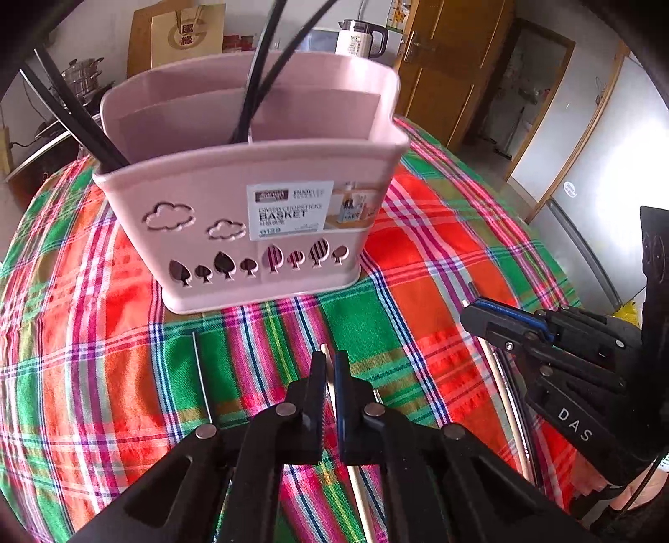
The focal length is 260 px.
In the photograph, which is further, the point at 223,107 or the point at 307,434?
the point at 223,107

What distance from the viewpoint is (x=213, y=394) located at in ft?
0.42

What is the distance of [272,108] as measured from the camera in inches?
4.10

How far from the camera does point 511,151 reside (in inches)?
102.91

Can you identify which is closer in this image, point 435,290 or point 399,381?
point 399,381

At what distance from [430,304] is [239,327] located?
137 millimetres

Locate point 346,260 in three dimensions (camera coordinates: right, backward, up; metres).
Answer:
(0.010, -0.166, 0.021)

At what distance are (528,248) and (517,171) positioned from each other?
2.73 meters

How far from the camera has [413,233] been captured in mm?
223

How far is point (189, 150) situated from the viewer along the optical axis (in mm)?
104

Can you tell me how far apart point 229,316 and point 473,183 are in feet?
1.20

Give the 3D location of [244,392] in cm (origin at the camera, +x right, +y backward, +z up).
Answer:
(-5.0, -13.4, -5.7)

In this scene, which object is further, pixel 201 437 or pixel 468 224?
pixel 468 224

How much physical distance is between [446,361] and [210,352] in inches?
6.18

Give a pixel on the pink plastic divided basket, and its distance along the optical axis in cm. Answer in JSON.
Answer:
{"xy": [251, 196], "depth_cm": 10.1}

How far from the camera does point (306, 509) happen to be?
103 millimetres

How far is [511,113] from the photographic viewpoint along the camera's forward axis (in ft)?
7.25

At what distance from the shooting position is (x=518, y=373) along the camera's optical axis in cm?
16.6
